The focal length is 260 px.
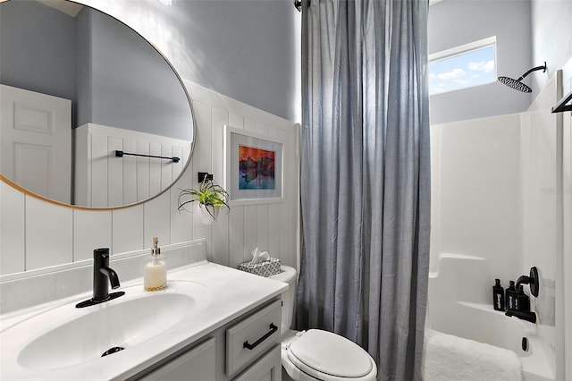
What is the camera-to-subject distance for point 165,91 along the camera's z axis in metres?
1.14

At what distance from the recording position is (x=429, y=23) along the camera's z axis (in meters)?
2.42

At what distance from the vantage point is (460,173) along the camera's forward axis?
6.79 ft

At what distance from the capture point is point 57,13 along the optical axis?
87 cm

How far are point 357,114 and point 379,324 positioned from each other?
1342mm

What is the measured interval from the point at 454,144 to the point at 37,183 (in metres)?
2.52

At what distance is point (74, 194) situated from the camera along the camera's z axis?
0.88 m

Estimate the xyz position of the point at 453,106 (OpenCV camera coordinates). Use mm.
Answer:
(1473, -735, 2256)

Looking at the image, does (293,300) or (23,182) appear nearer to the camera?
(23,182)

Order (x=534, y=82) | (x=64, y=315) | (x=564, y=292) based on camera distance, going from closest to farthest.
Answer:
1. (x=64, y=315)
2. (x=564, y=292)
3. (x=534, y=82)

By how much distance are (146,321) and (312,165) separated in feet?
4.51

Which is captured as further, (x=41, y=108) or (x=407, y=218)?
(x=407, y=218)

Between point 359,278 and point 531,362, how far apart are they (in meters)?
0.93

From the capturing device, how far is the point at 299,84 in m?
2.17

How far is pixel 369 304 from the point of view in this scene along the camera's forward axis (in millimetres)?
1613

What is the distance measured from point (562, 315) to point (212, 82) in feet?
6.29

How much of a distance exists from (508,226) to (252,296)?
2048 mm

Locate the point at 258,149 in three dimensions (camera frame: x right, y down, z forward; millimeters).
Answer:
(-181, -270, 1703)

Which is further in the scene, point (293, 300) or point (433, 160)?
point (433, 160)

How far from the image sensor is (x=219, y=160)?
4.69ft

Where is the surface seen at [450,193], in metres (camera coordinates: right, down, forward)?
(1.34, 0.03, 2.10)

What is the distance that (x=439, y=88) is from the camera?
95.7 inches

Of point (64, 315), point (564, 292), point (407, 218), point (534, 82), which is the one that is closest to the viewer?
point (64, 315)
